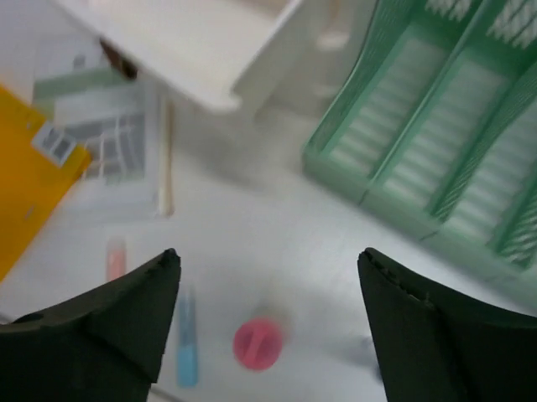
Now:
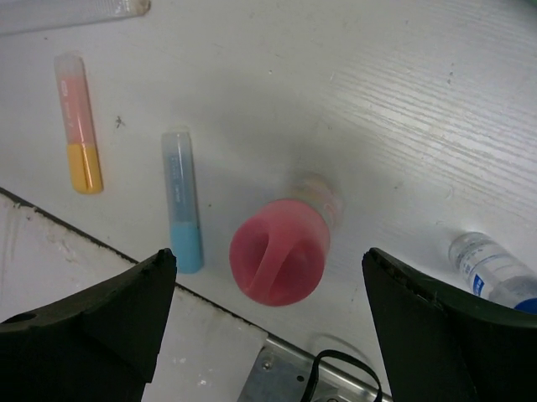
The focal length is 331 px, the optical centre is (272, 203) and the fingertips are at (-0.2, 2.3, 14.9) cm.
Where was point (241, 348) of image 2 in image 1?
out of view
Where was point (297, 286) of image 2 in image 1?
[268, 359]
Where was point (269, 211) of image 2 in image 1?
[252, 321]
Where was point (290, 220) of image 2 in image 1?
[263, 323]
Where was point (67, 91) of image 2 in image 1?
[112, 262]
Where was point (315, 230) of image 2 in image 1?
[277, 329]
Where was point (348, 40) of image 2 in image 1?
[288, 233]
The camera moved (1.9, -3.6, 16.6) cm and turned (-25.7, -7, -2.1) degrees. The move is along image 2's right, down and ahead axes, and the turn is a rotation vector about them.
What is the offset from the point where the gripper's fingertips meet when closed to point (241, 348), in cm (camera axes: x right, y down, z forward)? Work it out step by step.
Same point in image 1: out of view, so can't triangulate
Depth by eye ≈ 28.8 cm
Right of the camera ≈ -2.8 cm
Down from the camera ≈ 12.8 cm
Offset = (right, down, depth) - fingertips = (-2.8, 12.8, 28.8) - (-0.2, 2.3, 14.9) = (-2.6, 10.5, 13.9) cm
Between the fingers? no
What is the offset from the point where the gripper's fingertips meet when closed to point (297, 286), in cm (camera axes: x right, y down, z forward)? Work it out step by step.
Same point in image 1: (268, 359)
Lens distortion: small
Without the rotation = (268, 359) rotated by (25.7, 7, 2.1) degrees = (305, 201)
Disparity in y = 201 - 286 = -85 px
Pixels from centre = 201 - 203 = -2 px
Depth = (focal length * move down - pixels from centre * move ahead) / disparity = (331 * (-3.6) - (-2) * 16.6) / (-85) = (-1191.6 - (-33.2)) / (-85) = -1158.4 / (-85) = 13.6 cm
Right of the camera = (x - centre x) * depth / focal length = (297 - 272) * 13.6 / 331 = 1.0 cm
Down from the camera = (y - centre y) * depth / focal length = (286 - 203) * 13.6 / 331 = 3.4 cm
Offset = (right, down, depth) - fingertips = (1.0, 3.4, 13.6) - (-0.2, 2.3, 14.9) = (1.2, 1.1, -1.3) cm
Between the fingers? yes
